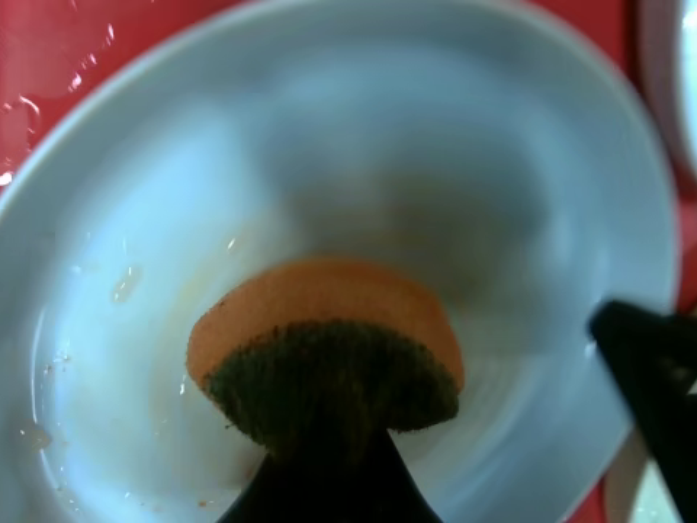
In this picture, how far from the camera is the spot at (394, 244)?
(1) 12.4 cm (2) 7.3 cm (3) 4.3 cm
1
How far is it from the spot at (249, 146) over to the spot at (556, 299)?
(1) 22.6 cm (2) 10.8 cm (3) 98.3 cm (4) 47.1 cm
2
Give me the range from the camera to the spot at (594, 343).
(1) 15.3 cm (2) 2.4 cm (3) 8.2 cm (4) 4.4 cm
1
The spot at (594, 343) to the spot at (256, 64), how far?
(1) 21.4 cm (2) 8.2 cm (3) 13.2 cm (4) 5.0 cm
3
